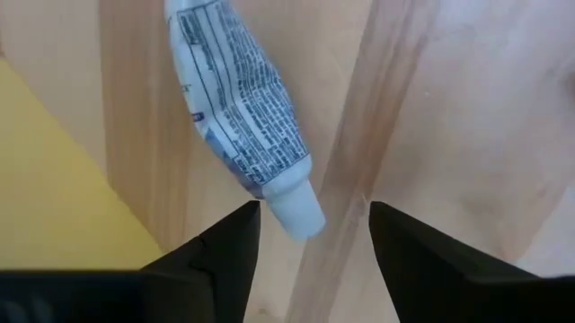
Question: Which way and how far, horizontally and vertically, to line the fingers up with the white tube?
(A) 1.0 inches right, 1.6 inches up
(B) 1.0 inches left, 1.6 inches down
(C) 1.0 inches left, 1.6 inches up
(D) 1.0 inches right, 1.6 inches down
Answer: (C)

